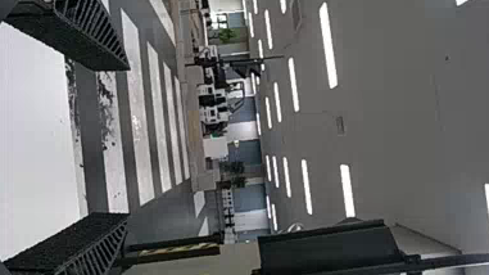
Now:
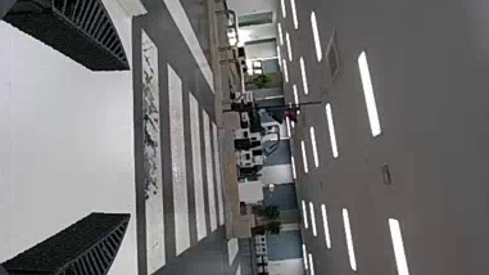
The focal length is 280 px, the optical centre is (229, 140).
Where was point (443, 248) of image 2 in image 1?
[383, 186]
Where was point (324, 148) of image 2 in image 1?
[286, 103]
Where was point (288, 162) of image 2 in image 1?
[253, 119]
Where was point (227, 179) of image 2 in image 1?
[191, 134]
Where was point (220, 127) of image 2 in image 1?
[182, 82]
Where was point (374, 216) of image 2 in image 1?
[328, 164]
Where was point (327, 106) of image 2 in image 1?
[290, 59]
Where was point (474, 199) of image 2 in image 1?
[410, 141]
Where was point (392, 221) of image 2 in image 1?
[343, 167]
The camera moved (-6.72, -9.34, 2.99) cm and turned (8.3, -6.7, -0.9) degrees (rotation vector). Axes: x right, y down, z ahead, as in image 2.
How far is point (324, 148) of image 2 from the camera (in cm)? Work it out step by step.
Same point in image 1: (286, 103)
Lens distortion: small
With the camera's turn undone = (286, 103) rotated by (-8.3, 6.7, 0.9) degrees = (321, 144)
Parallax in y = 144 - 148 = -4 px, too small to triangulate
Depth: about 748.0 cm
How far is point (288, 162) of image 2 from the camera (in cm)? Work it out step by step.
Same point in image 1: (253, 119)
Lens distortion: small
With the camera's turn undone = (253, 119) rotated by (-8.3, 6.7, 0.9) degrees = (287, 160)
Parallax in y = 160 - 162 = -2 px, too small to triangulate
Depth: about 1443.5 cm
